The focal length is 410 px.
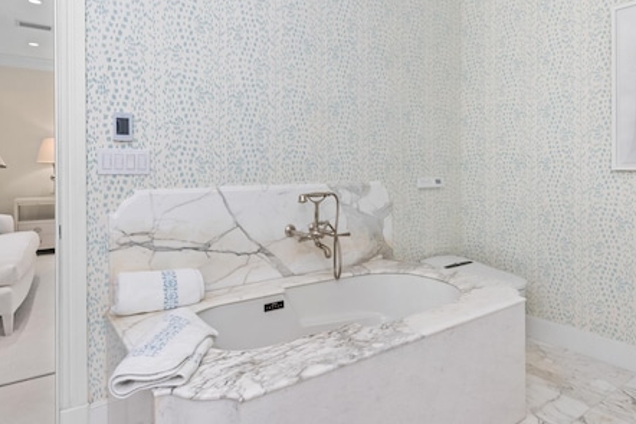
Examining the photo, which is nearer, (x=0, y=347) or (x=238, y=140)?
(x=238, y=140)

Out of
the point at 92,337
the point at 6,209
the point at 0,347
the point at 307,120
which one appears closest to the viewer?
the point at 92,337

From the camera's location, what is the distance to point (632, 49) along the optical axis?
2.01 m

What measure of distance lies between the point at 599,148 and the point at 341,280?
162cm

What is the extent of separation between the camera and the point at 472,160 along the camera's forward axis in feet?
9.48

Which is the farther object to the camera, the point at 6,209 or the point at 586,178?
the point at 6,209

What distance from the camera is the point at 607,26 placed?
6.91 feet

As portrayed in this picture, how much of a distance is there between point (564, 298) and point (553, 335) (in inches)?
10.1

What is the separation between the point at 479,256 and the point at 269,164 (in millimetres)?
1696

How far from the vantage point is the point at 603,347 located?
2289 mm

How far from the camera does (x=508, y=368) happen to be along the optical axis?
1.71 m

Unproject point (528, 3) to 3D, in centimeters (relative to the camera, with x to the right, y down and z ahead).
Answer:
(135, -133, 245)

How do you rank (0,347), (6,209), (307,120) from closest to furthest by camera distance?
(307,120), (0,347), (6,209)

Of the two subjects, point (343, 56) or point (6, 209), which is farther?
point (6, 209)

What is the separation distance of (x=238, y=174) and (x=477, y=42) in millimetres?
1978

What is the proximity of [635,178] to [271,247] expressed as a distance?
196 cm

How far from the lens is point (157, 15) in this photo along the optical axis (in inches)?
71.0

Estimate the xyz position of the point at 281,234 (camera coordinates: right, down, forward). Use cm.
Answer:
(-19, 12, 221)

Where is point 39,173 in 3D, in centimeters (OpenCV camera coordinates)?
(-355, -52, 544)

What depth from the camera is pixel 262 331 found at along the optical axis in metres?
1.98

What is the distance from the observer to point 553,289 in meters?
2.52

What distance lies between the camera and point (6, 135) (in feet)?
16.9
